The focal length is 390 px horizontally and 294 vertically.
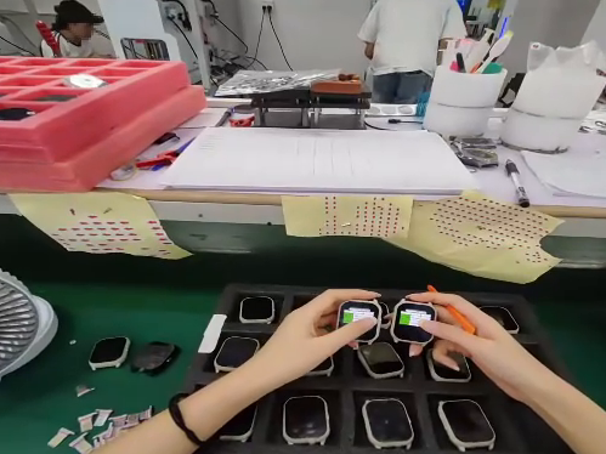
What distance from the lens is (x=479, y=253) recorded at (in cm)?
39.8

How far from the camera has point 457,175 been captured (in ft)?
1.278

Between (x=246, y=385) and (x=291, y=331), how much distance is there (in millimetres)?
62

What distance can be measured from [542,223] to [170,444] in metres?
0.397

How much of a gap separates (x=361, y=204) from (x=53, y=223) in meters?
0.326

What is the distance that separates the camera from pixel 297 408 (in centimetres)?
32.6

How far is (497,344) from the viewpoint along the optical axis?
0.297m

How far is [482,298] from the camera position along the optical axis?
1.483 ft

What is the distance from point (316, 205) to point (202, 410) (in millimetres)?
241

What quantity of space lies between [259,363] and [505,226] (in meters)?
0.285

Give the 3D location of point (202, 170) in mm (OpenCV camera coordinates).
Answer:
(-100, -75, 404)

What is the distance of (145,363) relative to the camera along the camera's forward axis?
1.463 feet

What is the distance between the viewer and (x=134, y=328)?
507 millimetres

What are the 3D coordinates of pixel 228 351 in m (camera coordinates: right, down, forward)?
(-0.075, 0.166, 0.384)

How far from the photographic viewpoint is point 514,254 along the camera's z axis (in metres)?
0.392

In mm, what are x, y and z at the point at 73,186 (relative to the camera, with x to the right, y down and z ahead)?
(-203, -47, 362)

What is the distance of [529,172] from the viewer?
412 mm
